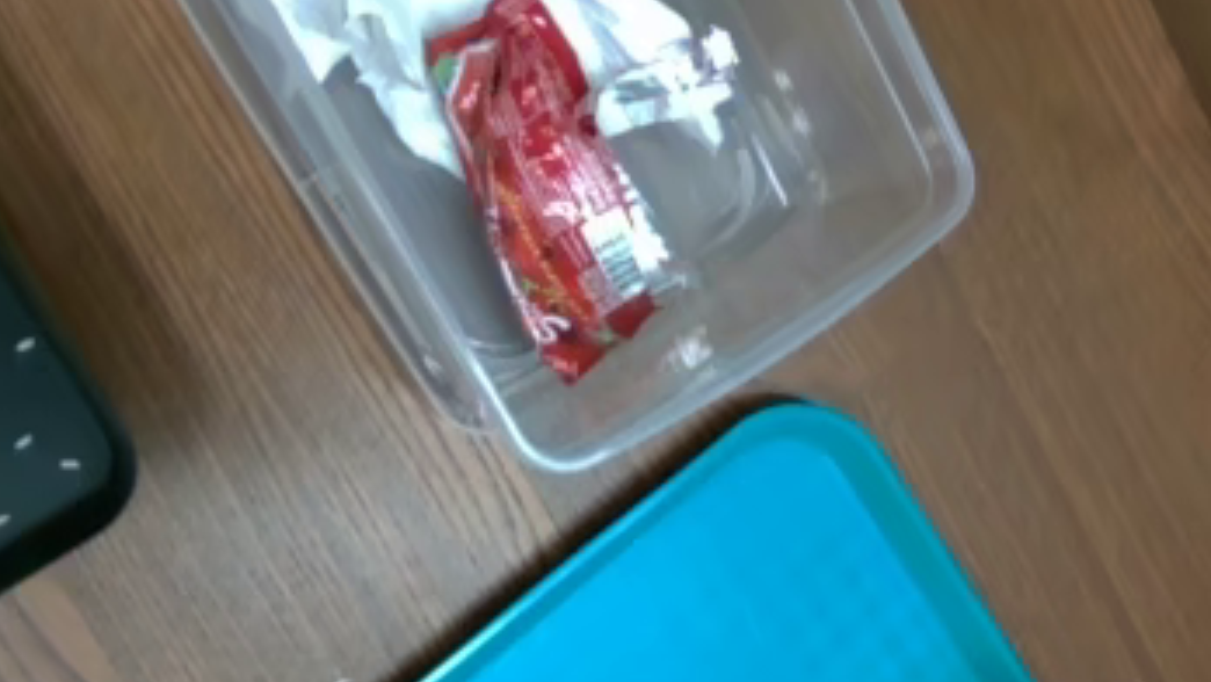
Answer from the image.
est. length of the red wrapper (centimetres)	12.3
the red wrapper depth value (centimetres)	39.7
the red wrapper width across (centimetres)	4.8
